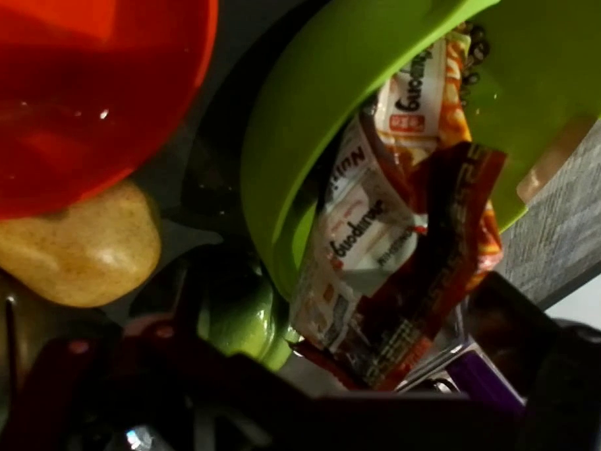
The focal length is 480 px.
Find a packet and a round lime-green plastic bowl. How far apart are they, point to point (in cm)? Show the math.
Packet: at (401, 252), depth ≈ 15.7 cm
Round lime-green plastic bowl: at (554, 70), depth ≈ 24.2 cm
Gap in the image plane ≈ 13.6 cm
Depth gap = 24.2 - 15.7 = 8.5 cm
Straight-line distance = √(gap in the image plane² + depth gap²) = √(13.6² + 8.5²) = 16.0 cm
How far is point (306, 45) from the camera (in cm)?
18.1
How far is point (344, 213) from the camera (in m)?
0.162
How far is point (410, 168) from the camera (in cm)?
14.7
